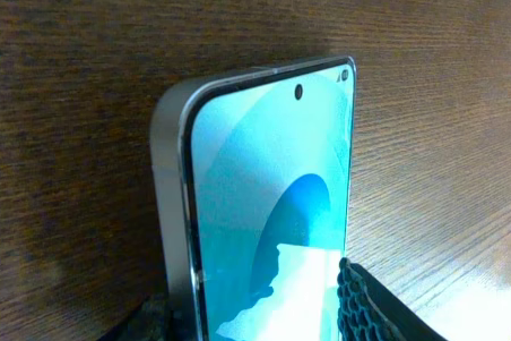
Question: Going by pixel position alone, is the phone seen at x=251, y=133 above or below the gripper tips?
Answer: above

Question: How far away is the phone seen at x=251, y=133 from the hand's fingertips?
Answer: 4 cm

